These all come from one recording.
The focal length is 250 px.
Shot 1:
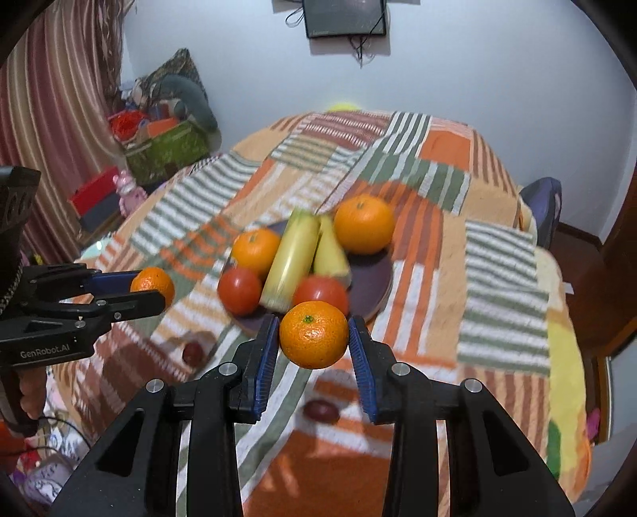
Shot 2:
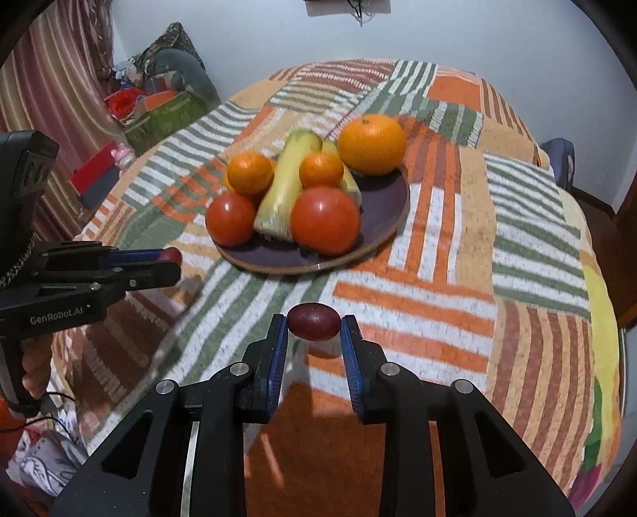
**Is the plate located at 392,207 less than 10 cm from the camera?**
no

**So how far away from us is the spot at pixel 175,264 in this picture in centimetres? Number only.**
15.0

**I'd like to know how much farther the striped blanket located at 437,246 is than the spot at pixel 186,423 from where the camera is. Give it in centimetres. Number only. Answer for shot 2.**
11.9

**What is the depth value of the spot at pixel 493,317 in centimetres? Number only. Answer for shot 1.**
20.5

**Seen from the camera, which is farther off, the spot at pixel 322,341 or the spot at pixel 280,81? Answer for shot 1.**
spot at pixel 280,81

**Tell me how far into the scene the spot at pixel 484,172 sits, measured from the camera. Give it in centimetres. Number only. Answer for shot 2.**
21.7

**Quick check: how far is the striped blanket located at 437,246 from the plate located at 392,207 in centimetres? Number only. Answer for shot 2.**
5.1

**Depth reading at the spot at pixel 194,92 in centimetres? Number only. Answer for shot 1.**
115.0

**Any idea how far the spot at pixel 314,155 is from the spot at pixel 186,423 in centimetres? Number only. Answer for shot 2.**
18.1

